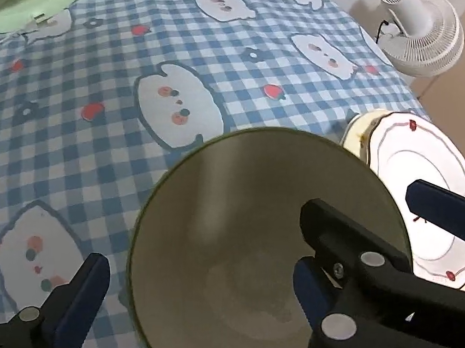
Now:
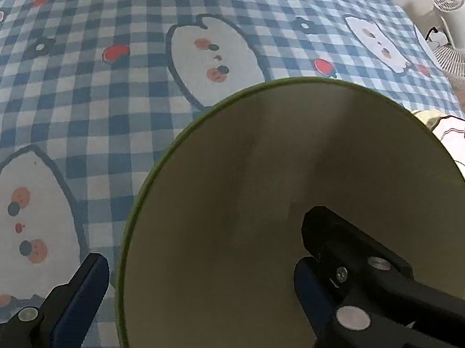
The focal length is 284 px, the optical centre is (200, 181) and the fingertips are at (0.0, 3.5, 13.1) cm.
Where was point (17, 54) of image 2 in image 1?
[7, 119]
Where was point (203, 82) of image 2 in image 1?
[169, 126]
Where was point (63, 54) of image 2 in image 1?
[48, 117]
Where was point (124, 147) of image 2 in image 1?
[113, 192]
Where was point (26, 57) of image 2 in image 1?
[15, 122]
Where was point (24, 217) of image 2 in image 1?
[40, 260]
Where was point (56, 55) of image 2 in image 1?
[42, 117]
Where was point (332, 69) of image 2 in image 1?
[281, 91]
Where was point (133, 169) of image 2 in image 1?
[123, 209]
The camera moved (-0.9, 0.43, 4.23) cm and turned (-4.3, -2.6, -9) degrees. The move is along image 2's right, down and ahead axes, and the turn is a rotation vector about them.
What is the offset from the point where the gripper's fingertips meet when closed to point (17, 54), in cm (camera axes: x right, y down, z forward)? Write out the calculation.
In image 1: (7, 119)
Lens distortion: too large to triangulate
Depth by eye ≈ 19.9 cm
Right of the camera ≈ -16.5 cm
Down from the camera ≈ -11.6 cm
From the fingertips = (right, down, depth) - fingertips = (-16.5, -11.6, 19.9) - (0.0, 3.5, 13.1) = (-16.5, -15.1, 6.8) cm
Is that point where the fingertips would close? no
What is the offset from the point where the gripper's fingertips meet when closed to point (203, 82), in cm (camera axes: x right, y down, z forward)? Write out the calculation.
In image 1: (169, 126)
Lens distortion: too large to triangulate
Depth by eye ≈ 20.5 cm
Right of the camera ≈ 0.2 cm
Down from the camera ≈ -7.5 cm
From the fingertips = (right, down, depth) - fingertips = (0.2, -7.5, 20.5) - (0.0, 3.5, 13.1) = (0.2, -11.0, 7.4) cm
Is that point where the fingertips would close? no
